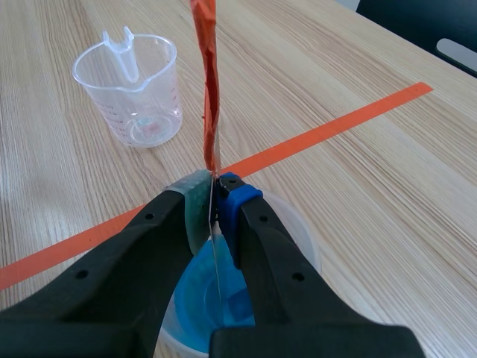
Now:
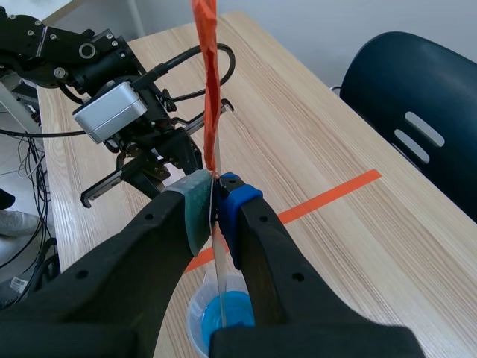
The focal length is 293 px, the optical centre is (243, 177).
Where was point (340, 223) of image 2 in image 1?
[388, 145]
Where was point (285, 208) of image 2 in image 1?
[304, 130]
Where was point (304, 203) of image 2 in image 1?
[330, 122]
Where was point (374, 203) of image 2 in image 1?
[431, 120]
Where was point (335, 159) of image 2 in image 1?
[365, 73]
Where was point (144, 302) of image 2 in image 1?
on the gripper
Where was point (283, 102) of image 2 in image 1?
[287, 20]
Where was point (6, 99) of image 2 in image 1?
out of view
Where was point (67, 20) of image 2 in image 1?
out of view
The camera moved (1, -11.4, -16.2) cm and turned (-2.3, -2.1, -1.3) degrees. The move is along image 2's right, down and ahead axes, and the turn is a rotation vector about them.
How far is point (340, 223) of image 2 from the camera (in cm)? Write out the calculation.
In image 1: (388, 145)
Lens distortion: small
Without the rotation = (388, 145) rotated by (2.3, 2.1, 1.3) degrees = (403, 136)
Shift in y = 136 - 223 = -87 px
Pixels from centre = 136 - 177 = -41 px
Depth = (focal length · move down - pixels from centre · move ahead) / shift = (293 · (-11.4) - (-41) · (-16.2)) / (-87) = (-3340.2 - 664.2) / (-87) = -4004.4 / (-87) = 46.0 cm
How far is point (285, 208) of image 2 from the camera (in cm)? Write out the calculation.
In image 1: (304, 130)
Lens distortion: small
Without the rotation = (304, 130) rotated by (2.3, 2.1, 1.3) degrees = (317, 119)
Shift in y = 119 - 208 = -89 px
Pixels from centre = 119 - 177 = -58 px
Depth = (focal length · move down - pixels from centre · move ahead) / shift = (293 · (-11.4) - (-58) · (-16.2)) / (-89) = (-3340.2 - 939.6) / (-89) = -4279.8 / (-89) = 48.1 cm
